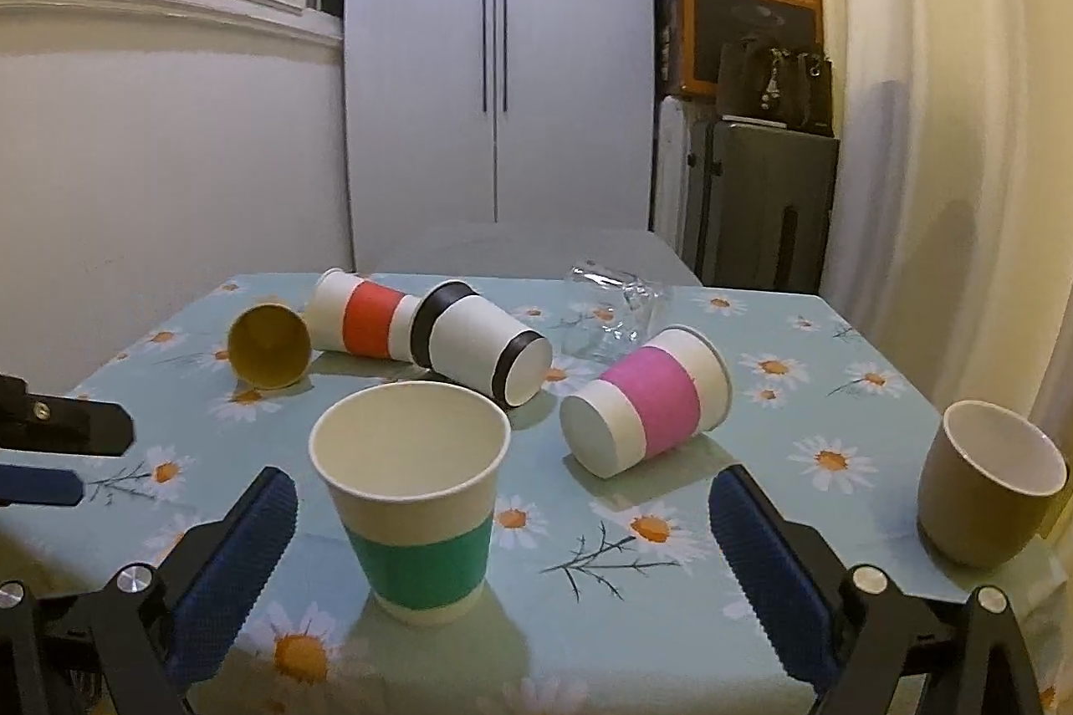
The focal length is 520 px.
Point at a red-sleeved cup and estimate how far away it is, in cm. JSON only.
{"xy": [354, 314], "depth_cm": 40.8}
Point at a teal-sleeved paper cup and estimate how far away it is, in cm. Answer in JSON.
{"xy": [410, 457], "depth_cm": 21.0}
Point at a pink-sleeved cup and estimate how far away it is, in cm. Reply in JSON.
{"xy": [670, 390], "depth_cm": 28.4}
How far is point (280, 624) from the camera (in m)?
0.192
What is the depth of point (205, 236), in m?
0.988
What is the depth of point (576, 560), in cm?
23.7
